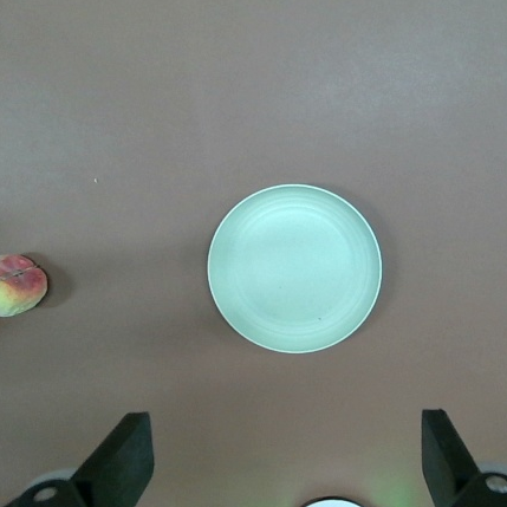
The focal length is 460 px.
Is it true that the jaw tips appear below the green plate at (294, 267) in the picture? yes
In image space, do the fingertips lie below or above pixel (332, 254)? below
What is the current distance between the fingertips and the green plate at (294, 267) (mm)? 444
